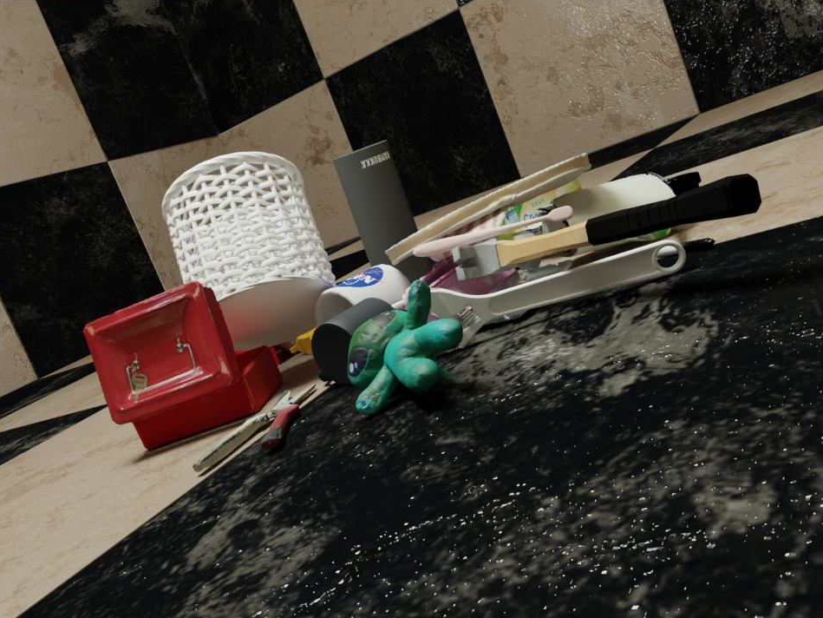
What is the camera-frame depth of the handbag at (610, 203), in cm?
94.0
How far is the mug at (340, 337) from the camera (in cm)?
87.1
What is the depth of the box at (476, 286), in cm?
92.7
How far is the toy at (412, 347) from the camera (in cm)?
72.5
